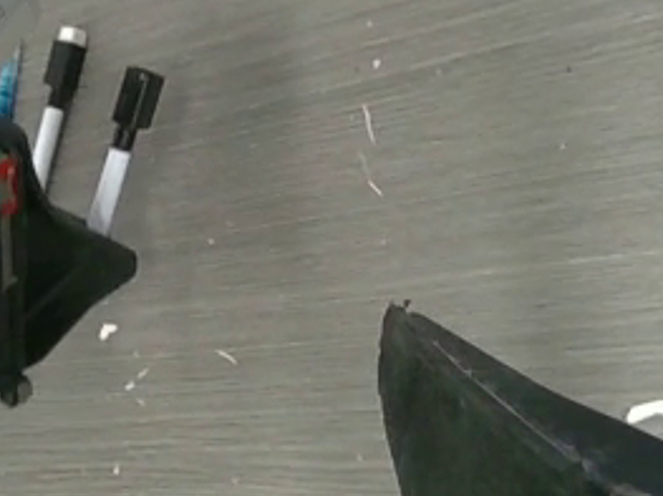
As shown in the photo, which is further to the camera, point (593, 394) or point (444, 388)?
point (593, 394)

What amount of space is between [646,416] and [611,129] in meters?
0.099

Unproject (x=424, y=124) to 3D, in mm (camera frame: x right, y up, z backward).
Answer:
(35, 48, -399)

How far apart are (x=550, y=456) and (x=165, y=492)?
14.16 inches

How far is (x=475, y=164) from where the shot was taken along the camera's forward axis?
38.9 cm

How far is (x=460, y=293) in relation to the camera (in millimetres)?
387

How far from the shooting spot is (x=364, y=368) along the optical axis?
0.399 m

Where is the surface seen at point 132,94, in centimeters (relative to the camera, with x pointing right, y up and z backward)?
(-8.5, 6.6, -41.8)

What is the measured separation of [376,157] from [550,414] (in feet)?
1.001

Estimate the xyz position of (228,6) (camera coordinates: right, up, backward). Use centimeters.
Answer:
(-4.6, 10.9, -44.1)

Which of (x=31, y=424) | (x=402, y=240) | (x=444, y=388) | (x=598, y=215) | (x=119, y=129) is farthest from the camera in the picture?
(x=31, y=424)

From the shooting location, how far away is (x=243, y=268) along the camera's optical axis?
42.5 cm

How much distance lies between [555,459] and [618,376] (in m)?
0.280

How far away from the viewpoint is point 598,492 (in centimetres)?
8.5

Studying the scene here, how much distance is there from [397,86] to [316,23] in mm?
47

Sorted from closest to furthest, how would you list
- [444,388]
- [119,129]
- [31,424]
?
[444,388]
[119,129]
[31,424]

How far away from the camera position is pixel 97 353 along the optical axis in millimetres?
451

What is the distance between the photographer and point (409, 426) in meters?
0.138

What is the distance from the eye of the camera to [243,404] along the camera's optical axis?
0.418 m

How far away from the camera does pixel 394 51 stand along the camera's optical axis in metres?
0.407

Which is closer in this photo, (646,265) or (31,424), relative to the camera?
(646,265)

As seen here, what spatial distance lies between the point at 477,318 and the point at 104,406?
0.574 ft

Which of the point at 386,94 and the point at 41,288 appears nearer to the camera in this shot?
the point at 41,288
